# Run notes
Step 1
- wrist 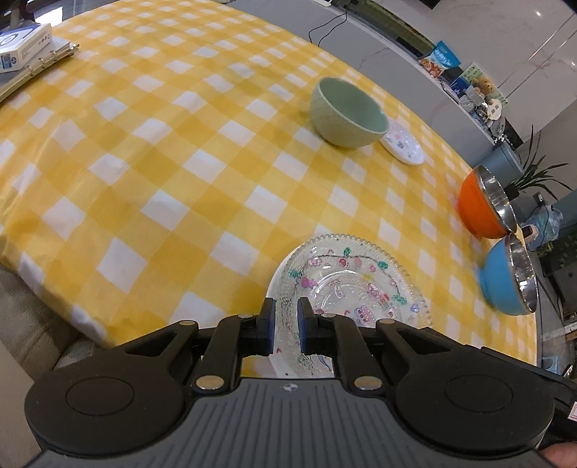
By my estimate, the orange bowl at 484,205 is 31cm from the camera.
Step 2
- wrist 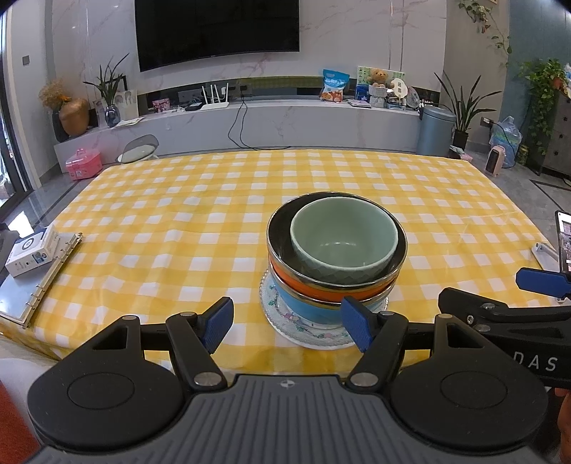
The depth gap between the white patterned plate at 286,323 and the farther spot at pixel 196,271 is 8cm.
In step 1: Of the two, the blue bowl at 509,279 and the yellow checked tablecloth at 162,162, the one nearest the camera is the yellow checked tablecloth.
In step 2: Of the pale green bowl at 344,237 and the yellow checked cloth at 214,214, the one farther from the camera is the yellow checked cloth.
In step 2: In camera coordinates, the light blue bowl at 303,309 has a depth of 22cm.
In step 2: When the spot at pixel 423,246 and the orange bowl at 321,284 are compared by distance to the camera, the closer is the orange bowl at 321,284.
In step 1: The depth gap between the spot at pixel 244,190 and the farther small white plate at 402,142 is 15cm.
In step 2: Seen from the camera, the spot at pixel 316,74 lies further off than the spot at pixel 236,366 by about 139cm.
